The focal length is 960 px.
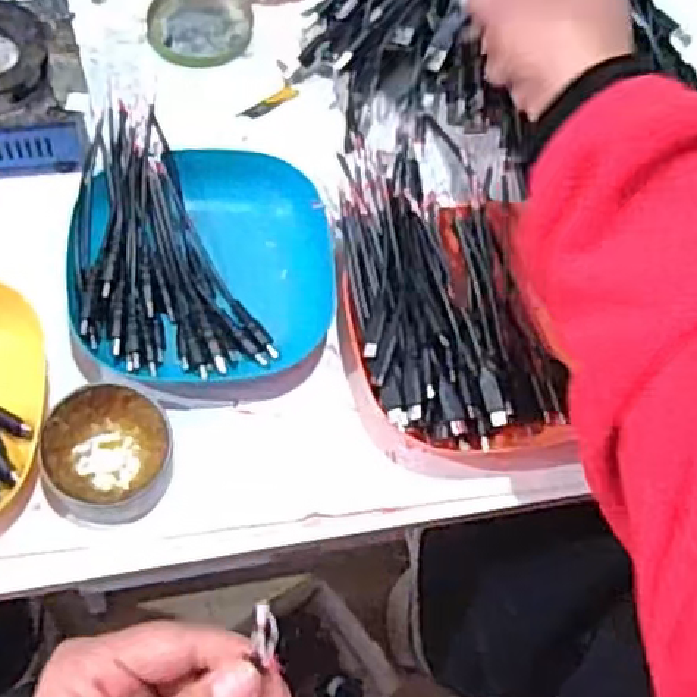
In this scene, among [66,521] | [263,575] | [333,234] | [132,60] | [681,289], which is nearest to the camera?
[681,289]

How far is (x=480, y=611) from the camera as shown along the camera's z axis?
2.506 feet

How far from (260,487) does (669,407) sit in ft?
0.663

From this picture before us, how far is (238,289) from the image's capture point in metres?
0.514

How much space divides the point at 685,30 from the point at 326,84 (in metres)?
0.234

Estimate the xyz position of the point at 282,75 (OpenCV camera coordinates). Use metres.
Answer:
(-0.041, -0.169, 0.593)

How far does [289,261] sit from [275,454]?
108 millimetres

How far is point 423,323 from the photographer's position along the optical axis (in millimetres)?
483

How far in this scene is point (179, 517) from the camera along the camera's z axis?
1.550 feet

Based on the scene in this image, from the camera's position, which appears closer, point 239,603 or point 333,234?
point 333,234

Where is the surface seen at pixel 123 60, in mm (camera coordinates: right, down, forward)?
(-139, -178, 585)

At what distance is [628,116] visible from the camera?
0.398m

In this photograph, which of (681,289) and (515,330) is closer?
(681,289)

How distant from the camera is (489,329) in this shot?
1.647ft

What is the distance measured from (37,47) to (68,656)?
339mm

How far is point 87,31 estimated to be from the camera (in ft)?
1.947

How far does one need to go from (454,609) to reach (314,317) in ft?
1.241

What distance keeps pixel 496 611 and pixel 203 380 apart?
362 millimetres

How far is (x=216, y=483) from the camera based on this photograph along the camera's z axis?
479 mm

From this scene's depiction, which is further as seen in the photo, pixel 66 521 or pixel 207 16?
pixel 207 16

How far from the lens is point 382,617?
0.930 metres

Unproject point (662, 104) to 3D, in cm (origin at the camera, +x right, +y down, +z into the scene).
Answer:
(12.6, -9.8, 40.3)

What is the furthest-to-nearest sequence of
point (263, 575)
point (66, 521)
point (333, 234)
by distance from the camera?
point (263, 575), point (333, 234), point (66, 521)
